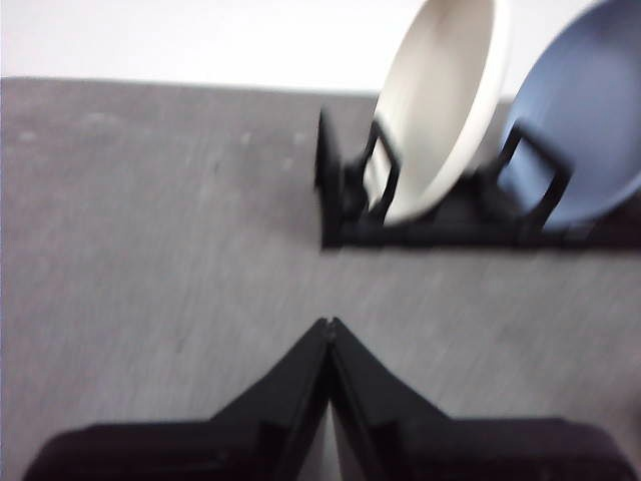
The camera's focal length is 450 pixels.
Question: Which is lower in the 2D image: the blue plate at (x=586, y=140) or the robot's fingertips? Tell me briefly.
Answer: In the 2D image, the robot's fingertips appear lower than the blue plate at (x=586, y=140).

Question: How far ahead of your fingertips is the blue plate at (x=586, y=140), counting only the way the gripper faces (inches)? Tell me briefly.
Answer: The blue plate: 12.5 in.

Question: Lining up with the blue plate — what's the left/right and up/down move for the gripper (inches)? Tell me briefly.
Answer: Just 9.2 in right and 0.4 in up.

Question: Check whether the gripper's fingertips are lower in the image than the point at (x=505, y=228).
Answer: Yes.

